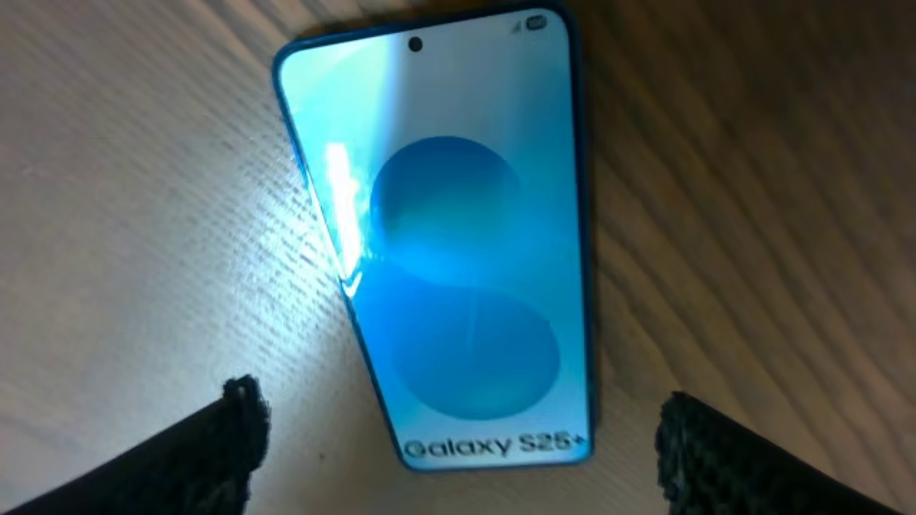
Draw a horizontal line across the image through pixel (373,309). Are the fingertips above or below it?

below

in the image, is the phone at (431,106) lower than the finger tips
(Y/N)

N

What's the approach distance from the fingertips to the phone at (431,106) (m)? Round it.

0.05

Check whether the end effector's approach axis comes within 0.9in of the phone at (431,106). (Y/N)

N

